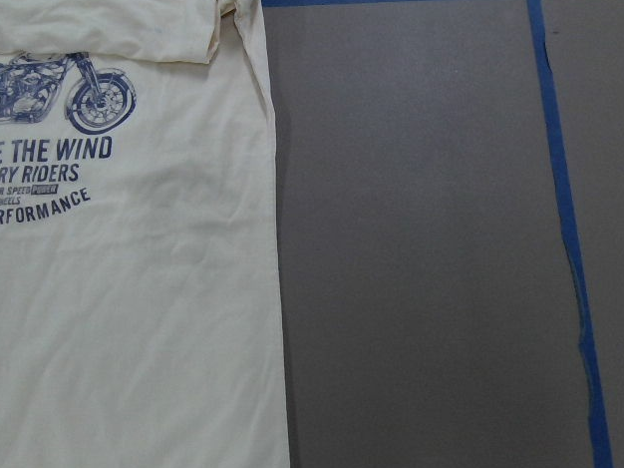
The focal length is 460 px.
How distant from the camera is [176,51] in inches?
13.30

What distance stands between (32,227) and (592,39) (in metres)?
0.409

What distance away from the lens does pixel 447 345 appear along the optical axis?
274mm

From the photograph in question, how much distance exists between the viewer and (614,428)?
25.6cm

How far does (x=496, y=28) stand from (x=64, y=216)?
1.085ft

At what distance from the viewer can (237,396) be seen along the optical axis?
0.272 metres

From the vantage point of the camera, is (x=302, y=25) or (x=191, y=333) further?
(x=302, y=25)

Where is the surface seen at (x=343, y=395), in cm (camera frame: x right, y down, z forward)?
(1.8, 9.4, 27.0)

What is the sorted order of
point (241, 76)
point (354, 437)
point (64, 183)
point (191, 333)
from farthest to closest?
point (241, 76)
point (64, 183)
point (191, 333)
point (354, 437)

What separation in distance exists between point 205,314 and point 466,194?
0.183 m

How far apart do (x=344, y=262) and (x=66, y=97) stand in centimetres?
23.5

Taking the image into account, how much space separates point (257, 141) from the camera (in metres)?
0.319

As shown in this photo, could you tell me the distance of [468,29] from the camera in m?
0.333

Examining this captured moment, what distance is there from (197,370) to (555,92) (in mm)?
299

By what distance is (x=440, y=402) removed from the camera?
266 mm

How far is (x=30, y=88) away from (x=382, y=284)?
0.954 ft

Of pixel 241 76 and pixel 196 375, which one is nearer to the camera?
pixel 196 375

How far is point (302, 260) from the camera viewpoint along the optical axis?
29.4 cm

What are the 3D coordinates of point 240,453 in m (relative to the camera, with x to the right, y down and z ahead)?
(-0.040, 0.125, 0.263)

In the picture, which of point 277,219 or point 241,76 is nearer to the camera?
point 277,219

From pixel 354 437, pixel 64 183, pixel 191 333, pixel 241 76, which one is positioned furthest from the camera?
pixel 241 76

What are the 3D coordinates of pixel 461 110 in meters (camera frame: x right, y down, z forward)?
(0.103, -0.085, 0.316)

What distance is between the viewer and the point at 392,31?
337mm
